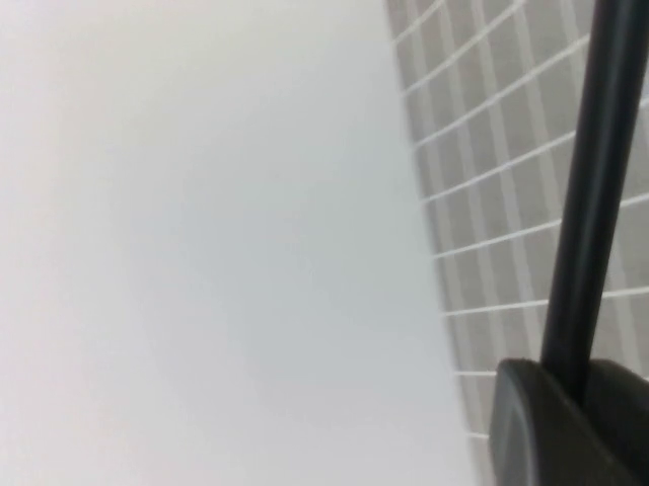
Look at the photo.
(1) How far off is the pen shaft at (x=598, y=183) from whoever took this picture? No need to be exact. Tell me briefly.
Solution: Maybe 96 millimeters.
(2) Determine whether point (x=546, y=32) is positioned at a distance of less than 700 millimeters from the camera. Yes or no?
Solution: yes
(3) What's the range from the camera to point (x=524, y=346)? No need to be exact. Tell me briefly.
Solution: About 464 millimeters.
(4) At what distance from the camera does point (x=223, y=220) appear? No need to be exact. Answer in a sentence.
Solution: It's roughly 488 millimeters from the lens.
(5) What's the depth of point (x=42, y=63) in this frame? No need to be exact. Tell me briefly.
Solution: Somewhere near 461 millimeters.
